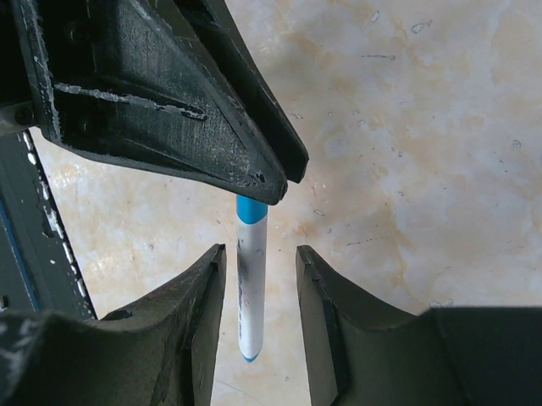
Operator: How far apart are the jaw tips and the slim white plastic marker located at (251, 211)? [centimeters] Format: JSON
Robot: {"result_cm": 2.9}
